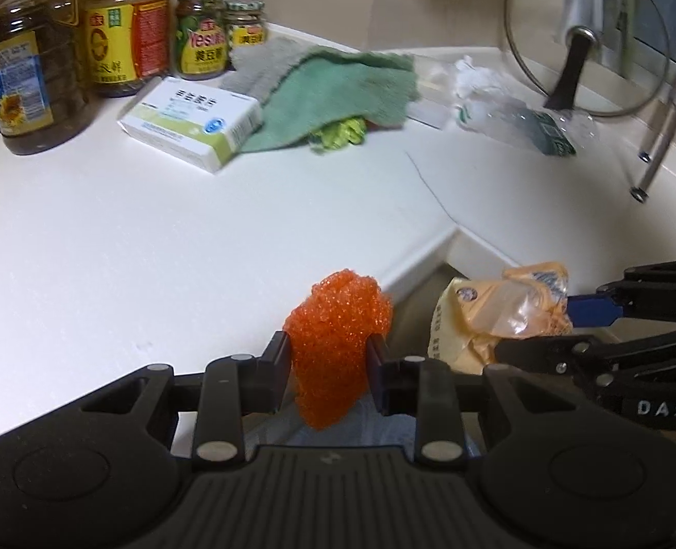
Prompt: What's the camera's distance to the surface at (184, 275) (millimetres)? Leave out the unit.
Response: 217

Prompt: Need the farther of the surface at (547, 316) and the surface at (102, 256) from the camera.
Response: surface at (102, 256)

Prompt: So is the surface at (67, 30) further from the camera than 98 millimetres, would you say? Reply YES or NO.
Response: YES.

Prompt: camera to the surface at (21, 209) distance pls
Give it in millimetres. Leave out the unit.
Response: 234

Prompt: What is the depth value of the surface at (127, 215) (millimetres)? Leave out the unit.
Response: 246

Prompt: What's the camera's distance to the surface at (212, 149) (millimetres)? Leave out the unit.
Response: 273

